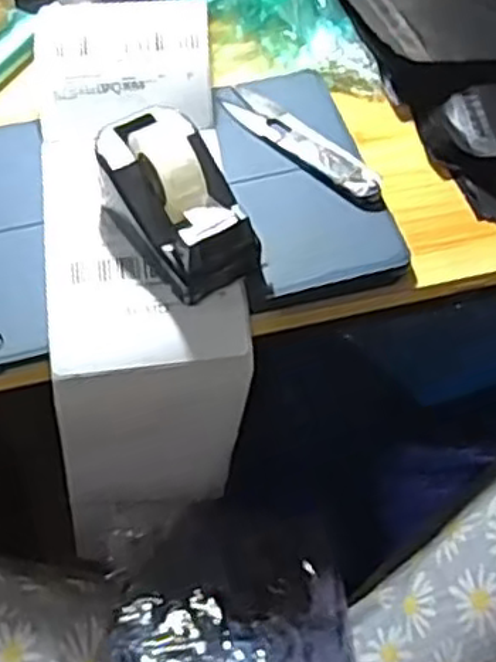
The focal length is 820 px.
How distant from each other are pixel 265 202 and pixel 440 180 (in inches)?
4.50

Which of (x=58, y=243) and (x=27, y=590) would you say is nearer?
(x=58, y=243)

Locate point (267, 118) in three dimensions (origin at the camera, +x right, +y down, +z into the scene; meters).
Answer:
(0.012, -0.131, 0.496)

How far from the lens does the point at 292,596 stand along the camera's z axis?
50.1 centimetres

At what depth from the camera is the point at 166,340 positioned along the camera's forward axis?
0.42 m

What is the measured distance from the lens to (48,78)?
0.48 meters

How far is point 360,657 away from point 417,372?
0.927 feet

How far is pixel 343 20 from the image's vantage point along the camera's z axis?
53.8 centimetres

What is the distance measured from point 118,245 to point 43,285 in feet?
0.15

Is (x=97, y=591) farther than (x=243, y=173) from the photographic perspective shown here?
Yes

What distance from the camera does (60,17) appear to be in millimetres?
483

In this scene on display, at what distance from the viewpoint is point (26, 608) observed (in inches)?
19.11

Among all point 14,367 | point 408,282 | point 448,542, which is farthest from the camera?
point 448,542

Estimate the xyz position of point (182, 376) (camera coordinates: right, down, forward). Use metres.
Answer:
(-0.034, 0.023, 0.433)

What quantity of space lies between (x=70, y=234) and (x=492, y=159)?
0.25 metres

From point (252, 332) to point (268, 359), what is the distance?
17.6 cm

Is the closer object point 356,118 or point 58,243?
point 58,243

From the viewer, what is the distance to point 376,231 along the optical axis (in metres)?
0.46

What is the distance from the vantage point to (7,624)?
0.47m

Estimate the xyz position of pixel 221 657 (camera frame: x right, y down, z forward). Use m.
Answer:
(-0.014, 0.172, 0.458)

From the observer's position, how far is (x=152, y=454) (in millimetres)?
487

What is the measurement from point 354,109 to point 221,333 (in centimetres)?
19.1

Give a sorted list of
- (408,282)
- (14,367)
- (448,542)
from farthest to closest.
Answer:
(448,542) > (408,282) > (14,367)
